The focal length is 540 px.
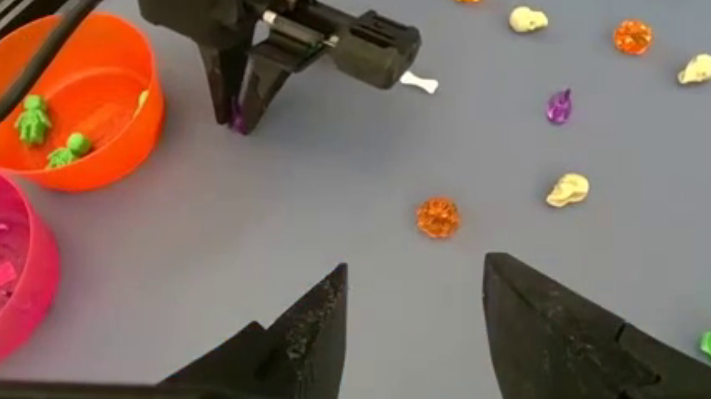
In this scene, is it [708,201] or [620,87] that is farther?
[620,87]

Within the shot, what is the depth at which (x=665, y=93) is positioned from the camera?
0.339 metres

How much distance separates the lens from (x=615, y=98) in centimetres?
33.9

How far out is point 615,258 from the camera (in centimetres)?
29.5

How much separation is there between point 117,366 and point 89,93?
186mm

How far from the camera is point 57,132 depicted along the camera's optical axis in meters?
0.350

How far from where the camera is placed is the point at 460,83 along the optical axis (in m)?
0.351

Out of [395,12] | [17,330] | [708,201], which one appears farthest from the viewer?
[395,12]

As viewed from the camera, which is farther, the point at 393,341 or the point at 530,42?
the point at 530,42

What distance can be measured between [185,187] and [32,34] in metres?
0.143

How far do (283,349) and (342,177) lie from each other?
26.3 centimetres

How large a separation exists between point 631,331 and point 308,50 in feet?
0.753

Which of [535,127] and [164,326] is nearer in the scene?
[164,326]

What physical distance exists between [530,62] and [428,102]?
7.5cm

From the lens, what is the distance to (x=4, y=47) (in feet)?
1.089

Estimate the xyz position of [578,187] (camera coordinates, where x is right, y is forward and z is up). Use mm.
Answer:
(125, 303, 7)

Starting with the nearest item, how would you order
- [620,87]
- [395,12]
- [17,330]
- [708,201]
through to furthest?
[17,330], [708,201], [620,87], [395,12]

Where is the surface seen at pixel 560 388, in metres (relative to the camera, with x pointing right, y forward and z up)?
(0.028, 0.074, -0.026)

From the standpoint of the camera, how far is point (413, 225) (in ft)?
1.018

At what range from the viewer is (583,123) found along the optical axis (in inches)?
13.11

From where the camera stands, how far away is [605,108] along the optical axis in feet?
1.104

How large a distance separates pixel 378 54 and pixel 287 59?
0.049 meters

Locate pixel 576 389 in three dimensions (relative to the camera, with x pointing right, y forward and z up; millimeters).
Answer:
(28, 70, -24)
